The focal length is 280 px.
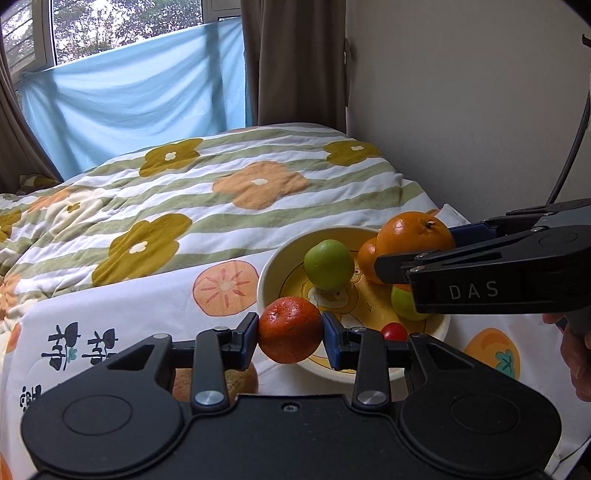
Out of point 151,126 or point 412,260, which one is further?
point 151,126

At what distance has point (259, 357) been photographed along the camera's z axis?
0.814ft

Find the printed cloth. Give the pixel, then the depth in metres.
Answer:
[155,306], 0.291 metres

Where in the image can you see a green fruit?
(404, 306)

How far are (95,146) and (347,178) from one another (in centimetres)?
133.8

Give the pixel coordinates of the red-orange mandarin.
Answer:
(289, 329)

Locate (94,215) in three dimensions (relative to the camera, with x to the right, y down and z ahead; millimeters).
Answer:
(-668, -138, 755)

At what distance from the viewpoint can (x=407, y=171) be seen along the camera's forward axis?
104.1 cm

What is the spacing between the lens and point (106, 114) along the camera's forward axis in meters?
1.068

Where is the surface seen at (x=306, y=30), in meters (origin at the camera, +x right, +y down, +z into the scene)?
(0.076, -1.100, 1.005)

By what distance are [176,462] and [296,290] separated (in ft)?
0.861

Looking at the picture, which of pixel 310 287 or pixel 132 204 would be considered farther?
pixel 132 204

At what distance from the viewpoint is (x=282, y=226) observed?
26.61 inches

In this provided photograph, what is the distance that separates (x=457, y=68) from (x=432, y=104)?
18.3cm

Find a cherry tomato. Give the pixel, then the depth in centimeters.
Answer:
(395, 332), 23.2 centimeters

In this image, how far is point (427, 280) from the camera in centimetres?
9.8

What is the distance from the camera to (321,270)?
0.275 m

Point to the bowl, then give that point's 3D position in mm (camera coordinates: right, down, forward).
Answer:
(271, 266), at (-21, 11, 290)

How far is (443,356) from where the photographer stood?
0.272 feet

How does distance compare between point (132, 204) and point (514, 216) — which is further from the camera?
point (132, 204)

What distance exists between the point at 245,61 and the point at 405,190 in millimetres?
1028

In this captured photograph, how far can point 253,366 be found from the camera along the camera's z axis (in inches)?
7.94

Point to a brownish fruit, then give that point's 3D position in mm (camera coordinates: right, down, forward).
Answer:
[239,380], at (-37, 90, 182)
